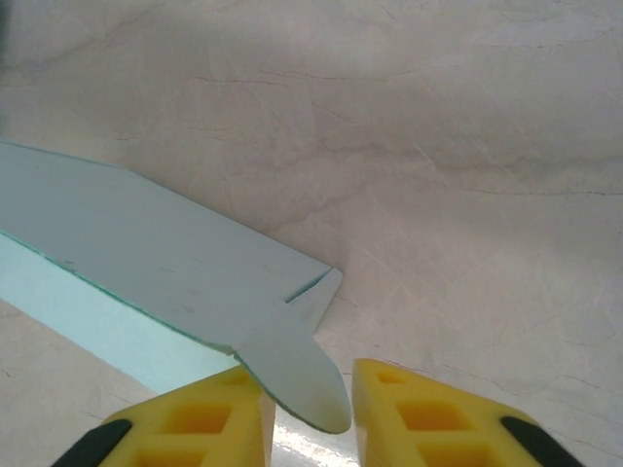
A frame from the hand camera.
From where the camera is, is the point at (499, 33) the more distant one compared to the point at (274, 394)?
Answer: yes
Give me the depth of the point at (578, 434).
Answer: The estimated depth of the point at (578, 434) from the camera is 176 millimeters.
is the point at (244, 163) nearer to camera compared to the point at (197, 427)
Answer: no
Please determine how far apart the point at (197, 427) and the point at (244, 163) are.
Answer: The real-world distance between the point at (197, 427) and the point at (244, 163) is approximately 175 millimeters.
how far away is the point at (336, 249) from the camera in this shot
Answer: Judging by eye, the point at (336, 249) is 210 millimeters from the camera.
